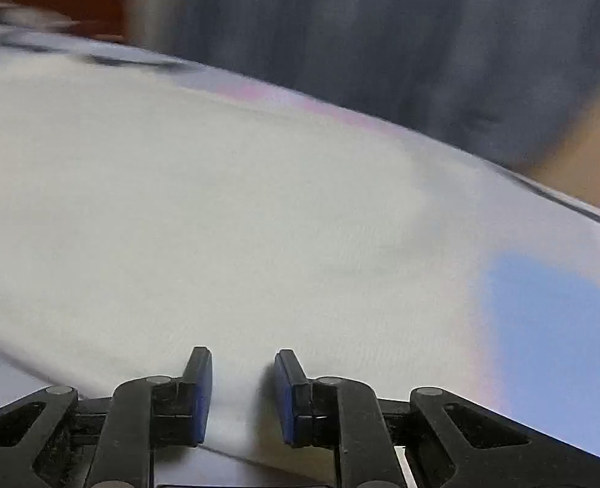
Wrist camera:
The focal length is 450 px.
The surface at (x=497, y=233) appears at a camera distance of 29.2 centimeters.
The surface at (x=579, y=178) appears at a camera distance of 115.3 centimeters.
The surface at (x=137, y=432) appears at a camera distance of 7.0 centimeters.
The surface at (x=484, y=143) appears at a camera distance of 111.6 centimeters.
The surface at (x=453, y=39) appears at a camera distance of 104.2 centimeters.
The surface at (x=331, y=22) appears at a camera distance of 110.7 centimeters.
